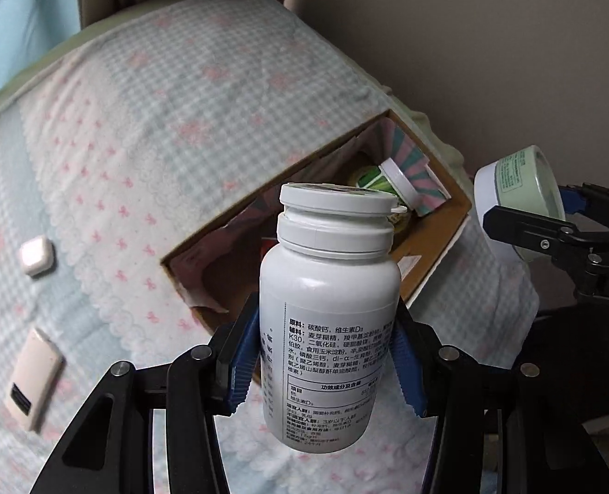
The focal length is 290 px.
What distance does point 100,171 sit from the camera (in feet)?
0.977

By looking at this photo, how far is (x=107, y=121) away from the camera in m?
0.311

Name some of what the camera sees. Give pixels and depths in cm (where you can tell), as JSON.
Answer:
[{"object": "jar", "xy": [518, 194], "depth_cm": 12.3}, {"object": "cardboard box", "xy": [437, 249], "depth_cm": 29.0}, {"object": "white pill bottle", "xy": [328, 314], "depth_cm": 7.5}, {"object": "small white earbud case", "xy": [36, 256]}]

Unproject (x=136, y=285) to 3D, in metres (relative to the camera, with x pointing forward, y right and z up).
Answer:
(0.288, -0.195, -0.047)

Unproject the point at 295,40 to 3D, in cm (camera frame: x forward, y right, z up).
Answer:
(43.8, -2.4, 38.7)

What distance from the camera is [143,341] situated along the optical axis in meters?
0.276

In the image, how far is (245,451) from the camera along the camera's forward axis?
27.1cm

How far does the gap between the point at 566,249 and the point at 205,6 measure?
0.667 metres

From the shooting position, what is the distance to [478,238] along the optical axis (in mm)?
426

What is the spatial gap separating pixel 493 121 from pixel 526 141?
0.087m

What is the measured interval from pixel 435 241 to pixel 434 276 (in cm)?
9.8

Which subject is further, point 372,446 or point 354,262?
point 372,446

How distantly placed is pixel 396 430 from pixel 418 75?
2.333ft

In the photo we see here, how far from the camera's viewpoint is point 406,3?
425 millimetres

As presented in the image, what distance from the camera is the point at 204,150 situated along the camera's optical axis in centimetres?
34.3

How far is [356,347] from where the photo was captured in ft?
0.257

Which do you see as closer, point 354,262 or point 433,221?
point 354,262

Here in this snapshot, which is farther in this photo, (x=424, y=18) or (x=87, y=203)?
(x=424, y=18)
